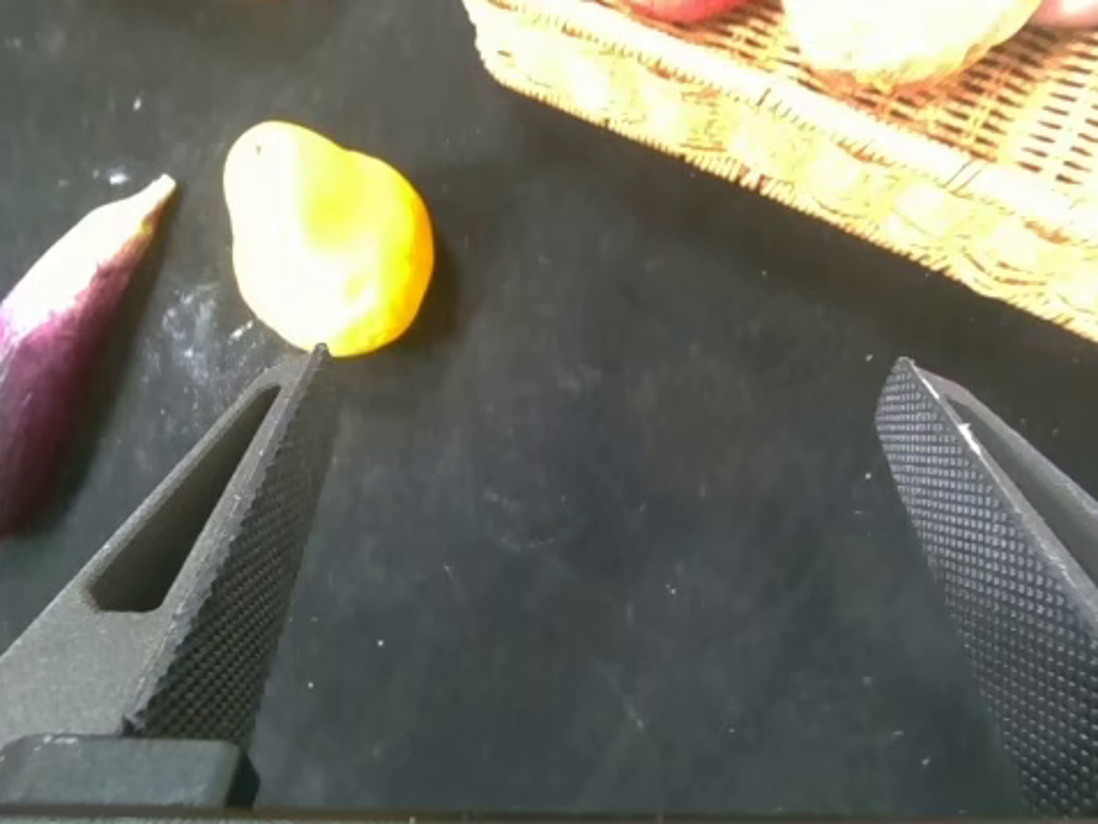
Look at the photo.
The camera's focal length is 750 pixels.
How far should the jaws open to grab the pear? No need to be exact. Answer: Approx. 7 cm.
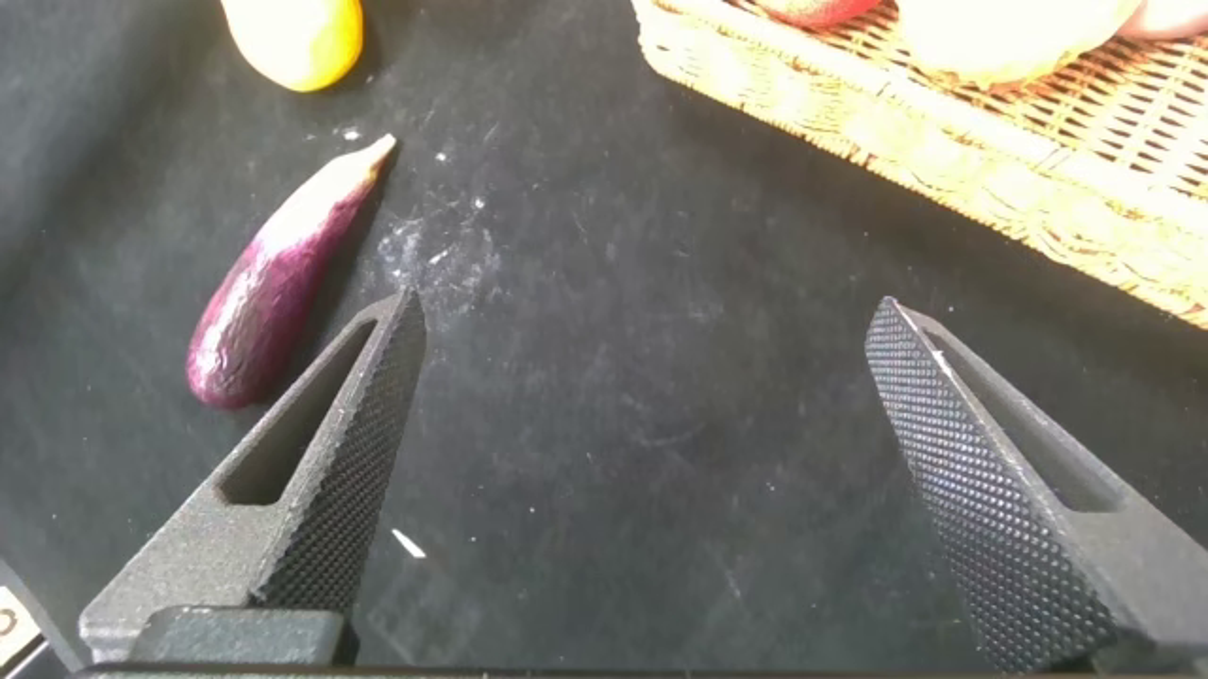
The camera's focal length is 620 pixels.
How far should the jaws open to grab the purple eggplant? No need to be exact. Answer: Approx. 4 cm.
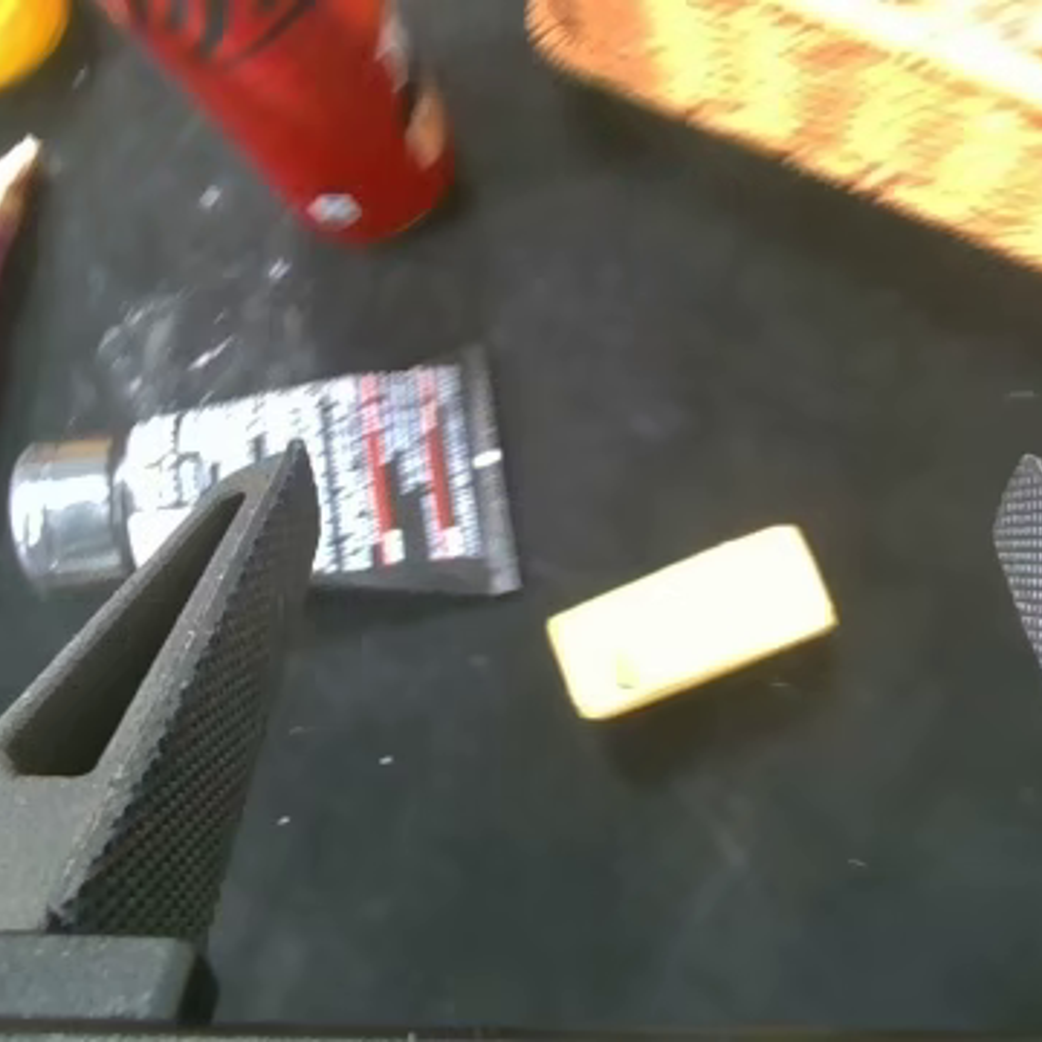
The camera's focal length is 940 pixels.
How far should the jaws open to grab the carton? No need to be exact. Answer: Approx. 3 cm.
